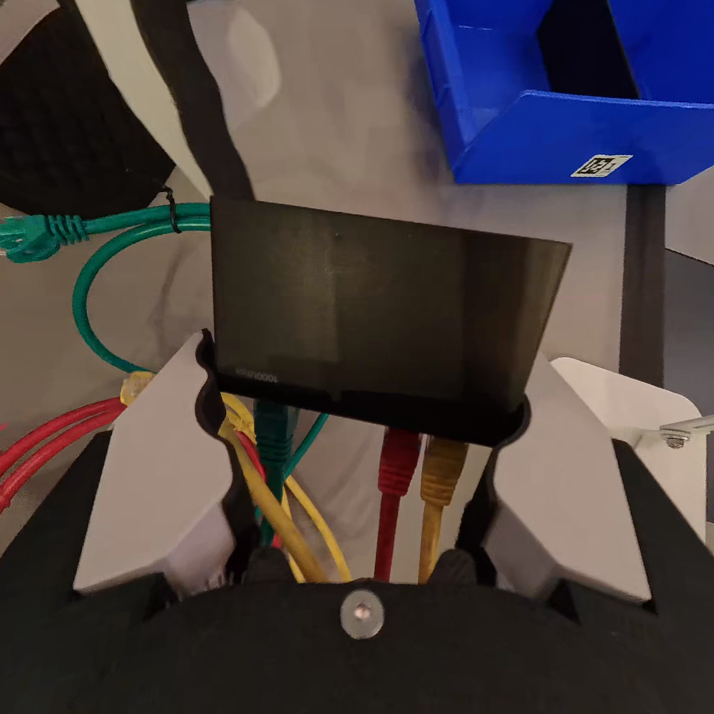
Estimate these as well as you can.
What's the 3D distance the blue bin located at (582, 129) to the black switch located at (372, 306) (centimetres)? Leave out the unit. 29.9
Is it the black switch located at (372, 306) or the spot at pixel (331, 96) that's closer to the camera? black switch located at (372, 306)
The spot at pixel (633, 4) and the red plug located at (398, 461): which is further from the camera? spot at pixel (633, 4)
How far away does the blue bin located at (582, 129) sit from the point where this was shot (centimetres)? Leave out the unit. 27.8
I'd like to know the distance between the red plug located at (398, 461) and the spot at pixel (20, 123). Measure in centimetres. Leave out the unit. 34.5
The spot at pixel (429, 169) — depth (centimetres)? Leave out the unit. 33.7
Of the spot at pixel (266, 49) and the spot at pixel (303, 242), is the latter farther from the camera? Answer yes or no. no
